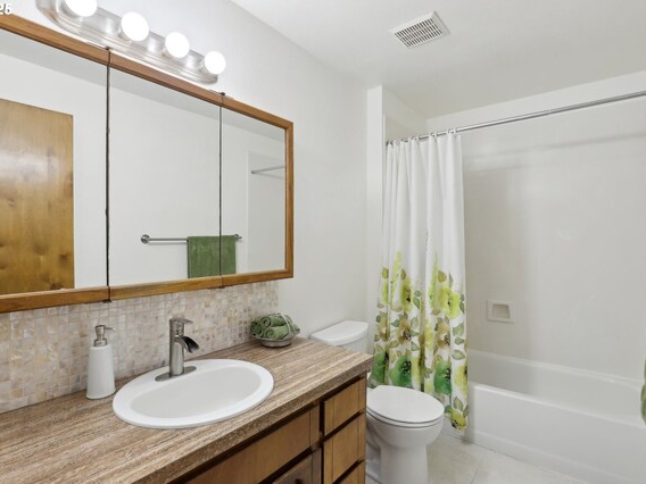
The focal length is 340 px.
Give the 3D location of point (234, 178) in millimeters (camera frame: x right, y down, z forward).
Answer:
(-403, -289, 1551)

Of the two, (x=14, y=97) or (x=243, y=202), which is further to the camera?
(x=243, y=202)

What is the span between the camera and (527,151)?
2.75 metres

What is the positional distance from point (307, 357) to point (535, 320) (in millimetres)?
2153

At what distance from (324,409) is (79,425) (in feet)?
2.51

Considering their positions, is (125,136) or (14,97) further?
(125,136)

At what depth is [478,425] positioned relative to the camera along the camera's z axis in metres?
2.21

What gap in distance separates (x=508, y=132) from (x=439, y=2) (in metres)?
1.58

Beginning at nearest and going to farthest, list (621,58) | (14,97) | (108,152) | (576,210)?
(14,97) < (108,152) < (621,58) < (576,210)

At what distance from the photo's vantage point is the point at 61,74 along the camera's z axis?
3.44ft

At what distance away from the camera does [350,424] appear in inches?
55.9

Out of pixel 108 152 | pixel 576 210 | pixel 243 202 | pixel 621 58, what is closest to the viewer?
pixel 108 152

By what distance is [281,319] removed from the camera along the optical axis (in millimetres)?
1681

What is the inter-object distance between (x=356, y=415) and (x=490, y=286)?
1.99 m

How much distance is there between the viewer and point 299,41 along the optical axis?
77.2 inches

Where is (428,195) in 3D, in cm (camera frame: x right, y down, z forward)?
(71, -31, 228)

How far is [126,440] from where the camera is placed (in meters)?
0.88

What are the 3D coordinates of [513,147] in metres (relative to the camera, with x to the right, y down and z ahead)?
(1.58, -0.79, 2.81)

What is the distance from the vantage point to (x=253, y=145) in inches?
64.4

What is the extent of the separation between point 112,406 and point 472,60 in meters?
2.55

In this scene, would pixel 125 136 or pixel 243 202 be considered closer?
pixel 125 136

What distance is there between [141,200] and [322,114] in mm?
1322

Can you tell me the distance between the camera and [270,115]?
1677 millimetres
